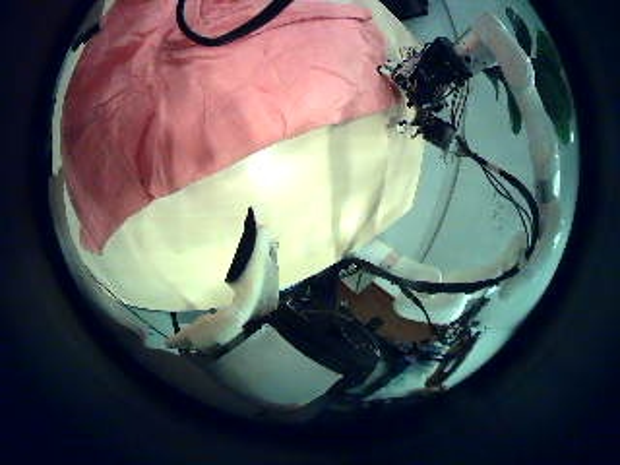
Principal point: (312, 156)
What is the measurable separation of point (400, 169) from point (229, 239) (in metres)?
0.503

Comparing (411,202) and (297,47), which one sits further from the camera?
(411,202)

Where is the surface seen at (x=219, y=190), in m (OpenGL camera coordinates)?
(-0.122, -0.045, -0.171)

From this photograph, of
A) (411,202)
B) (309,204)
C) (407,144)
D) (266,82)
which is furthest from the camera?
(411,202)

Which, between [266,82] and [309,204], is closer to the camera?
[266,82]

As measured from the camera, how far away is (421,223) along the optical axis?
0.956 m

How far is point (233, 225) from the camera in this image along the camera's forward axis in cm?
18.8

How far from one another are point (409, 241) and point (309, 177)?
1379mm

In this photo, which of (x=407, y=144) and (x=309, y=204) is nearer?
(x=309, y=204)

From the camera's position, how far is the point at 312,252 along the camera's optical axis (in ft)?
0.967

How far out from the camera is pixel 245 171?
187 mm

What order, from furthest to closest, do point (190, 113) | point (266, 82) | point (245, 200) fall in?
point (245, 200), point (266, 82), point (190, 113)

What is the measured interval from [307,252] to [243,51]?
36.9 cm

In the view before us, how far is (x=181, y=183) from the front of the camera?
111 mm

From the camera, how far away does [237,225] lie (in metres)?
0.191

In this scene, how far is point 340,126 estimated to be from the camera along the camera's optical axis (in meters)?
0.264

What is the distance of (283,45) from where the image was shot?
15.8 cm

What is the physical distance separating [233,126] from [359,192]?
0.303m

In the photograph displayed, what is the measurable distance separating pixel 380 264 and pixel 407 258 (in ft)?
0.294

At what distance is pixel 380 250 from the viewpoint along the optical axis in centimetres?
40.5

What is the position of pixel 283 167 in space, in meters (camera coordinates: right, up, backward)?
(-0.043, -0.016, -0.218)

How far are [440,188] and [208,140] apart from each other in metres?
1.274

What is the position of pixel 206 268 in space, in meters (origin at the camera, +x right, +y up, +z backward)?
(-0.176, -0.185, -0.168)
